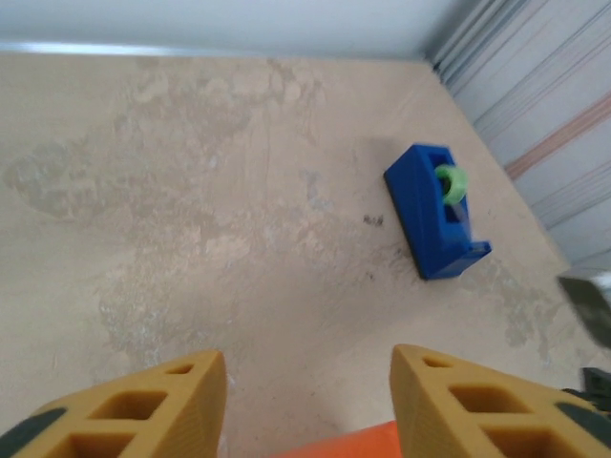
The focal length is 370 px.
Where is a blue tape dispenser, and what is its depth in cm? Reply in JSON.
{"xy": [434, 211], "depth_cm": 41.5}
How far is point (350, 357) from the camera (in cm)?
35.1
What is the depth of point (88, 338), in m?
0.273
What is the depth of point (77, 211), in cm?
31.2
